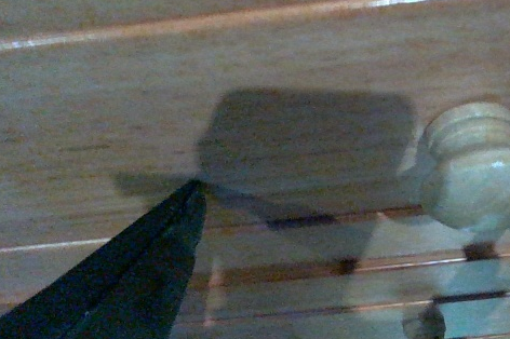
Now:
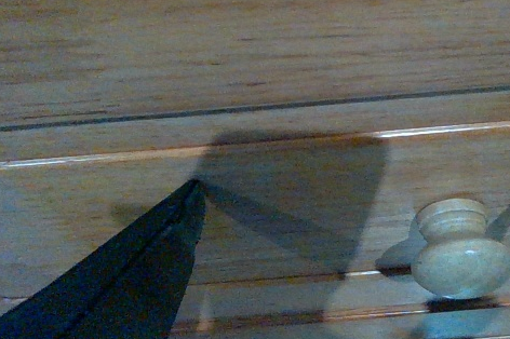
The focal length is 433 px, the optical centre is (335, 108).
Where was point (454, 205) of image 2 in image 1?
[473, 111]
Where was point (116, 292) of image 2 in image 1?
on the gripper
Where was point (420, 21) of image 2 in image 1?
out of view
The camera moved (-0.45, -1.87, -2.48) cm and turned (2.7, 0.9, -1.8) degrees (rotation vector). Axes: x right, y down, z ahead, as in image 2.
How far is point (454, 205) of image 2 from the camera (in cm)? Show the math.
In image 1: (473, 111)
Lens distortion: small
Corrected for the turn = (473, 111) rotated by (-2.7, -0.9, 1.8) degrees = (465, 136)
Parallax in y = 136 - 205 = -69 px
Pixels from centre = 136 - 108 = 28 px
Depth = (focal length * move down - pixels from centre * move ahead) / parallax = (433 * (-1.87) - 28 * (-2.48)) / (-69) = (-809.71 - (-69.44)) / (-69) = -740.27 / (-69) = 10.7 cm
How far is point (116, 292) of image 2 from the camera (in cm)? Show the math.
In image 1: it moves with the camera, so can't triangulate
Depth: about 6.9 cm
